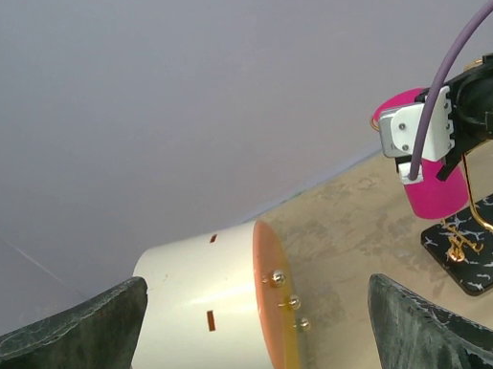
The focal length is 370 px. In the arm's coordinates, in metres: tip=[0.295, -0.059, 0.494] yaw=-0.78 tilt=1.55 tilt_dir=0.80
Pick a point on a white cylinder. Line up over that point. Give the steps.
White cylinder: pixel (205, 323)
Going straight down, the gripper lands: below the image
Offset right in the image ~ -0.133 m
Offset up in the image ~ 0.107 m
Image right, in the arm's axes = (cos(yaw), sin(yaw)) = (cos(-0.78), sin(-0.78)) = (0.711, -0.703)
Image up, in the arm's axes = (-sin(yaw), cos(yaw)) = (0.703, 0.711)
Move = offset right * image right + offset up * image up = -0.133 * (0.711, -0.703) + 0.107 * (0.703, 0.711) = (-0.019, 0.170) m
Goal = tip + move = (0.295, -0.059) + (-0.019, 0.170) = (0.276, 0.111) m
Distance to move = sqrt((-0.019)**2 + 0.170**2) = 0.171 m
Already lined up (within 0.02 m)? 0.171 >= 0.02, so no
